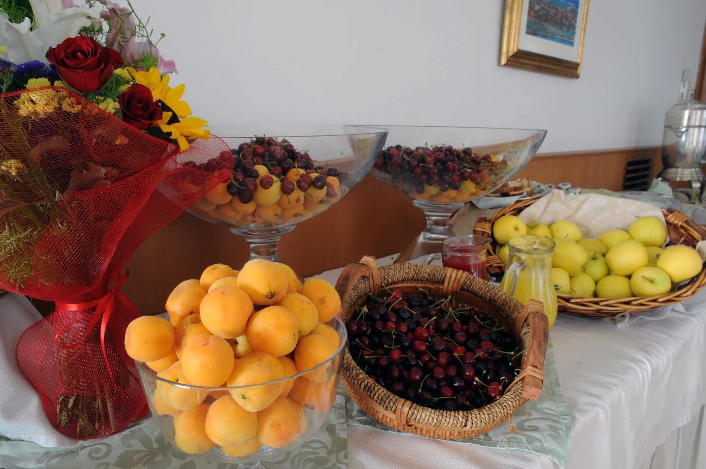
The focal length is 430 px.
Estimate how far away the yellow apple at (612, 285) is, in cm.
77.2
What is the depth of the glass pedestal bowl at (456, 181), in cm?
88.2
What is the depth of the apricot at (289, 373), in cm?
35.6
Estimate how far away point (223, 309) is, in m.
0.327
